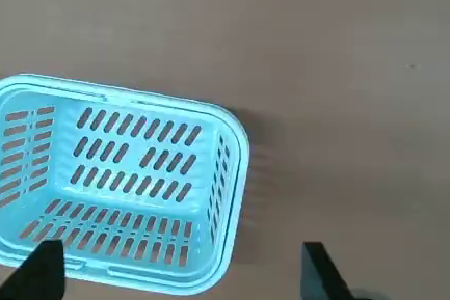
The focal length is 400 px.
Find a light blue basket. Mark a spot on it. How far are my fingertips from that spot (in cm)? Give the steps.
Where the fingertips would meet: pixel (185, 248), depth ≈ 15.6 cm
Light blue basket: pixel (127, 174), depth ≈ 65.1 cm
Ahead = object depth - fingertip depth = 65.1 - 15.6 = 49.5 cm
Right of the fingertips ≈ -12.0 cm
Down from the fingertips ≈ 4.2 cm
Total distance = sqrt(ahead^2 + right^2 + down^2) = sqrt(49.5^2 + (-12.0)^2 + 4.2^2) = 51.1 cm
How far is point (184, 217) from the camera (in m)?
0.65
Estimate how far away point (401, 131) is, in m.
0.63
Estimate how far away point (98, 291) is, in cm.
67.9
